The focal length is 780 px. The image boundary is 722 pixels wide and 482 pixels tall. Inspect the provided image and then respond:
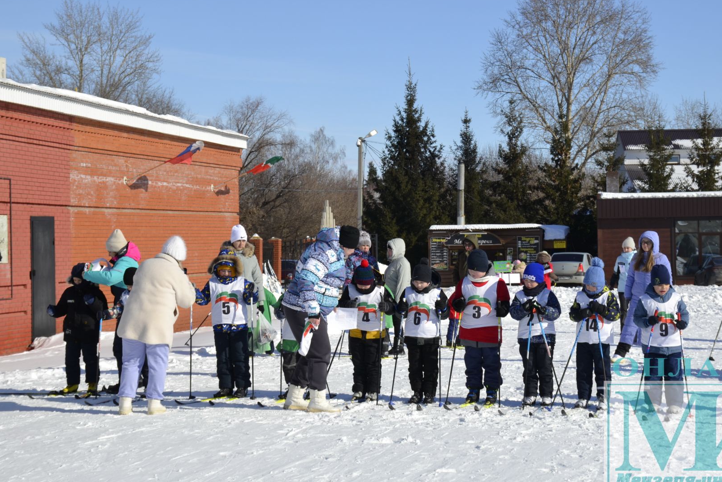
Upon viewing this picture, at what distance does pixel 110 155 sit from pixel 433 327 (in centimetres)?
1028

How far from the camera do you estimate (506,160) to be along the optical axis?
1736 inches

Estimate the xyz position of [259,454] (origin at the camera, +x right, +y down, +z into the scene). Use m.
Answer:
(-0.75, 1.58, 5.79)

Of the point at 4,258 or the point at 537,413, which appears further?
the point at 4,258

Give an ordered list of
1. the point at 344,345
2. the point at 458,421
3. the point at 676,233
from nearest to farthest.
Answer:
the point at 458,421
the point at 344,345
the point at 676,233

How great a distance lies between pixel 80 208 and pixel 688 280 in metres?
23.9

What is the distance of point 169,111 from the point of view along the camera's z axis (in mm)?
49875

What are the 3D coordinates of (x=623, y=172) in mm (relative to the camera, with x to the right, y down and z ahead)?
(16480, -4292, 48482)

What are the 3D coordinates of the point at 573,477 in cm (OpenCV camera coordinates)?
(139, 154, 506)

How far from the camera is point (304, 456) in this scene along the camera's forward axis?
18.8 feet

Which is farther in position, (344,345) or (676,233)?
(676,233)

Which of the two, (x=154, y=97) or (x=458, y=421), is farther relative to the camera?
(x=154, y=97)

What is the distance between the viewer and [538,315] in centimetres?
755

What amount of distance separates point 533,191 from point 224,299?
126ft

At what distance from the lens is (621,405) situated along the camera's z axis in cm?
749

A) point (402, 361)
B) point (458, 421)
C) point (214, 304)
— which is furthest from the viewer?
point (402, 361)

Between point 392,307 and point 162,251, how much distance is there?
7.72 ft

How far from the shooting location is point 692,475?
5.11 m

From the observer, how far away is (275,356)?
12.0 metres

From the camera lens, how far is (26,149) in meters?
13.7

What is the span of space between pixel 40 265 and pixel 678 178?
37.5 metres

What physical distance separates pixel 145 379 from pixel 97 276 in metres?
1.39

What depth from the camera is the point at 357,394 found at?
8031 mm
